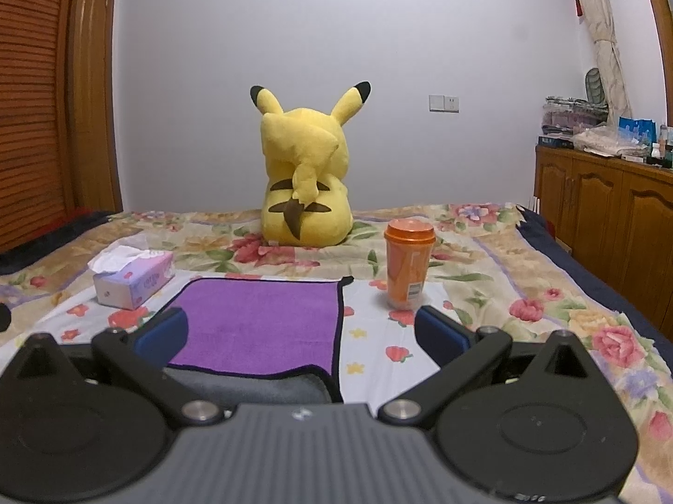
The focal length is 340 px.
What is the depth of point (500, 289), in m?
0.59
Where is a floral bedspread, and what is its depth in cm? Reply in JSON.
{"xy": [510, 268], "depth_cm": 68.0}
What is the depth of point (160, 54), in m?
1.75
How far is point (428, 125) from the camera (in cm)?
170.1
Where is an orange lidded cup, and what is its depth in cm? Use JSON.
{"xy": [409, 268], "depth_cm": 50.2}
